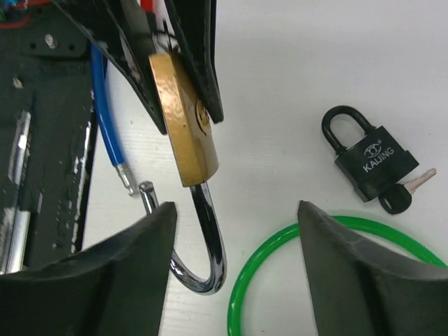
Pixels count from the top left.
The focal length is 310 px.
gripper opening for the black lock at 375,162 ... 53 mm
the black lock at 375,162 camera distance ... 268 mm
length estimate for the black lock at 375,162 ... 88 mm
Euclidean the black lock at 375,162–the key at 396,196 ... 42 mm
